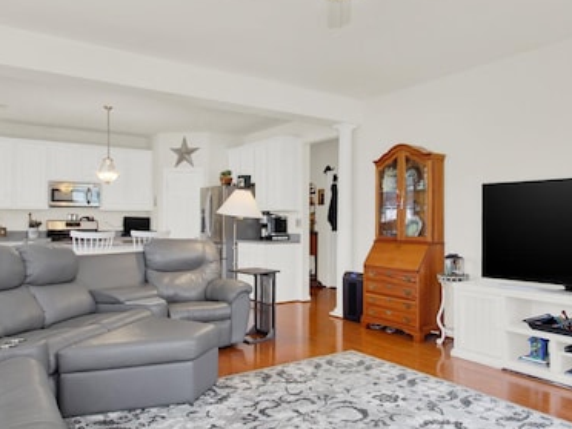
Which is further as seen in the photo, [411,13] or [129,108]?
[129,108]

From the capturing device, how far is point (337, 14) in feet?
9.85

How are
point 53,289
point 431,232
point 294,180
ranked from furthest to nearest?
1. point 294,180
2. point 431,232
3. point 53,289

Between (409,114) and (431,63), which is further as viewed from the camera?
(409,114)

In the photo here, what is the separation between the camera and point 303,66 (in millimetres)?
4634

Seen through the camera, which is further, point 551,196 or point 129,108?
point 129,108

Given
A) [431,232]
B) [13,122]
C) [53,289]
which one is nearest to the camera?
[53,289]

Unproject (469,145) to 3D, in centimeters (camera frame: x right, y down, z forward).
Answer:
(179, -67, 457)

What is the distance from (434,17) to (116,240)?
225 inches

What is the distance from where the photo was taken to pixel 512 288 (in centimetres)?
380

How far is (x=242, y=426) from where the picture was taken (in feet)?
9.15

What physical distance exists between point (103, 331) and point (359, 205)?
3356 millimetres

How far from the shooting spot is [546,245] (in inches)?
140

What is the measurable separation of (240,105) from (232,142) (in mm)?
3762

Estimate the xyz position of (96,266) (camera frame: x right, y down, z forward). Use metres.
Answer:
(-1.70, 0.48, 4.66)

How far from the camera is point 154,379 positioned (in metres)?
3.13

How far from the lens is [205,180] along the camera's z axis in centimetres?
856

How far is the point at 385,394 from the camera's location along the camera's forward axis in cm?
320

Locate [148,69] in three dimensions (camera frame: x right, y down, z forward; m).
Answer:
(-1.19, -1.28, 4.50)

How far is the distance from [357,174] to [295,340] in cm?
224

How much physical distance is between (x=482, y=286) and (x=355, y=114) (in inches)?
108

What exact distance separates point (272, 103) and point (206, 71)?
76cm

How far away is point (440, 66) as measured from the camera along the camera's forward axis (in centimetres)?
450
